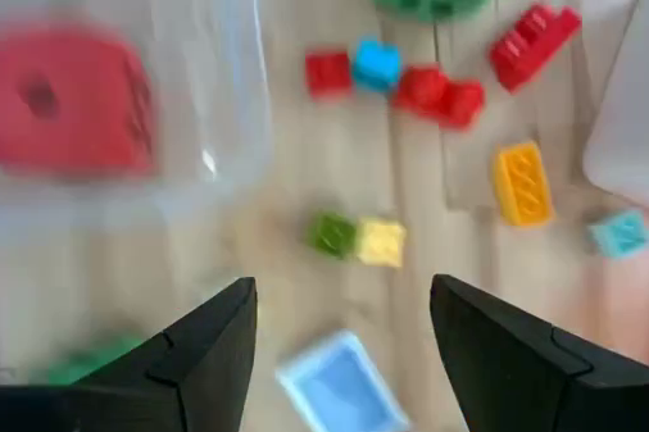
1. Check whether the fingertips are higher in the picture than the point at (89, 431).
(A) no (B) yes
B
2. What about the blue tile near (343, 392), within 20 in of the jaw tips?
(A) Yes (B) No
A
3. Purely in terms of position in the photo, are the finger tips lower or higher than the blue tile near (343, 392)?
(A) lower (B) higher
B
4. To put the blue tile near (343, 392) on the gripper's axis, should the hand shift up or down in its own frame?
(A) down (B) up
A
